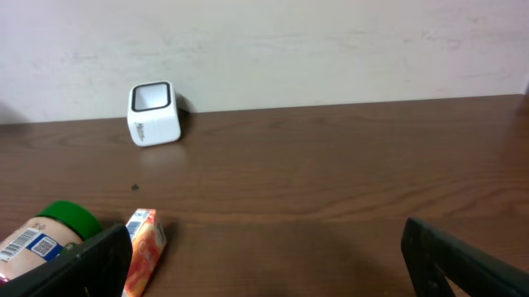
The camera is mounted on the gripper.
What is the remaining forward travel for the fingers to reach the orange box at (144, 225)? Report lengths in meters. Leave out the unit.
0.130
Is the orange box at (144, 225) sitting left or right of the fingertips?
left
